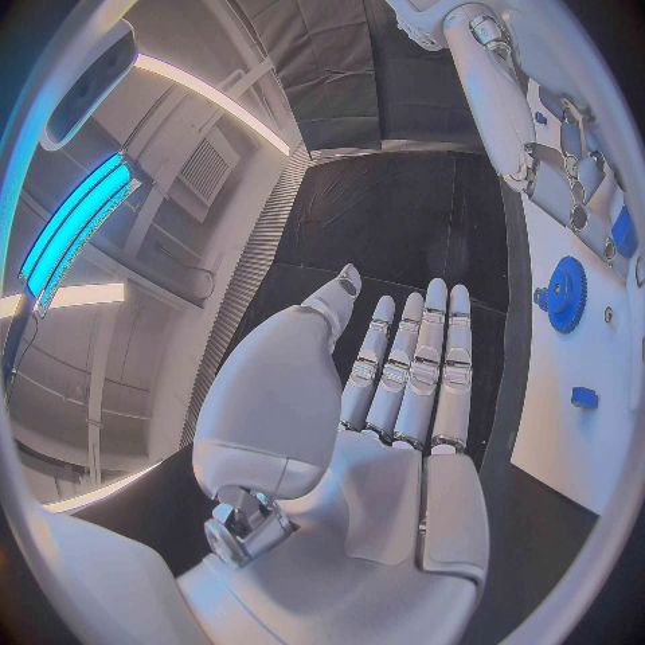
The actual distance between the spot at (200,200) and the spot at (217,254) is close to 0.54 meters.
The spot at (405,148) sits 0.91 meters from the camera.
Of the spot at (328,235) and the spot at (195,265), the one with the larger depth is the spot at (195,265).
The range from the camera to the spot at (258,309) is 1.11 meters.
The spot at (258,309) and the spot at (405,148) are 1.29 meters apart.
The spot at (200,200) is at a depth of 1.49 meters.
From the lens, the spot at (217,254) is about 1.58 meters away.
